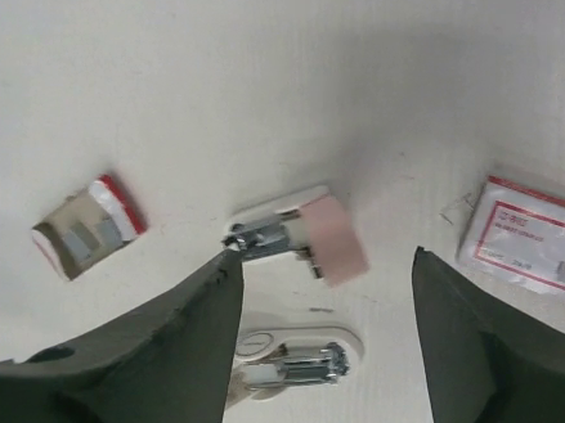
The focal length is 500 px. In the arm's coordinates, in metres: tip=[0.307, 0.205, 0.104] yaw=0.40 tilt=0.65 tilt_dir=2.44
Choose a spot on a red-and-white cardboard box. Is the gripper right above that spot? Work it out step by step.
Red-and-white cardboard box: at (550, 244)
Spot straight below the gripper: (345, 241)
Error right in the picture ≈ 0.068 m
Error up in the picture ≈ -0.012 m
Picture right, in the arm's axes = (cos(yaw), sin(yaw)) = (cos(0.40), sin(0.40)) = (0.921, 0.389)
Picture up, in the arm's axes = (-sin(yaw), cos(yaw)) = (-0.389, 0.921)
Move = error right * picture right + error up * picture up = 0.068 * (0.921, 0.389) + (-0.012) * (-0.389, 0.921) = (0.067, 0.015) m
Target = tip + move = (0.307, 0.205) + (0.067, 0.015) = (0.374, 0.220) m
Distance to move = sqrt(0.067^2 + 0.015^2) = 0.069 m
Lined up (within 0.02 m)? 0.069 >= 0.02, so no
